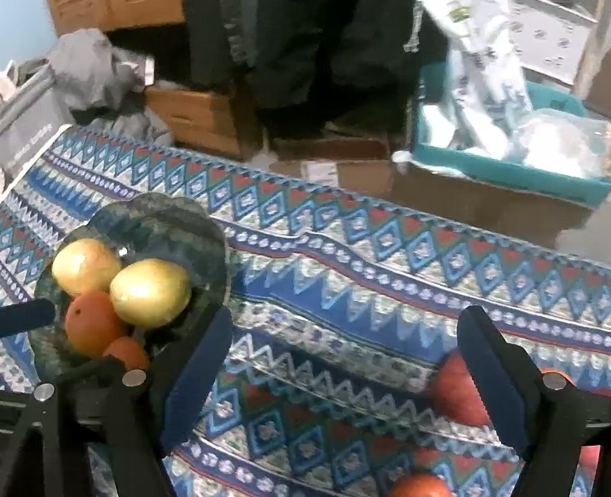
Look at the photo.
Query: How far into the scene is point x=288, y=358, counting from the camera? A rough figure will do.
Result: 26 centimeters
Query: Tell me the distance from the viewpoint to point x=188, y=86. A rough figure will do.
Result: 85 centimeters
Query: Camera distance of point x=587, y=302? A rough figure will do.
Result: 26 centimeters
Query: What depth does the camera see point x=145, y=324 at? A rough figure will do.
Result: 28 centimeters
